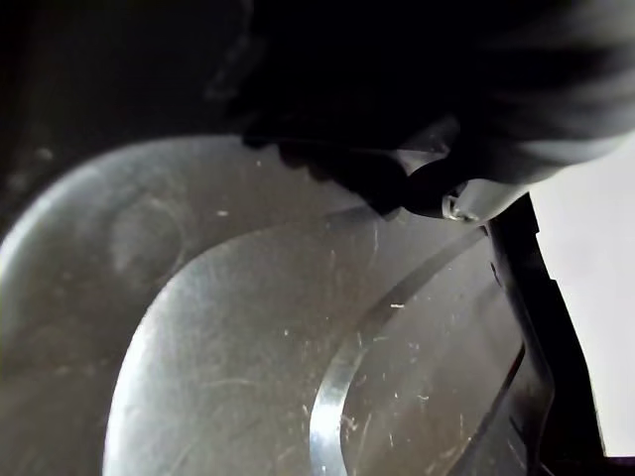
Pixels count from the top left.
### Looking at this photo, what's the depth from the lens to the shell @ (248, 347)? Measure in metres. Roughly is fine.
0.08 metres

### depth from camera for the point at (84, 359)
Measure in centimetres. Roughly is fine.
6 centimetres

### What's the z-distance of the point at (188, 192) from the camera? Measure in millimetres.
79 millimetres

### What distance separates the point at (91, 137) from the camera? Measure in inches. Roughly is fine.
3 inches

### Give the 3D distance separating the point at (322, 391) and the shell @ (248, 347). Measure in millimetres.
28 millimetres

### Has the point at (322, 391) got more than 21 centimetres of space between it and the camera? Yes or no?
no

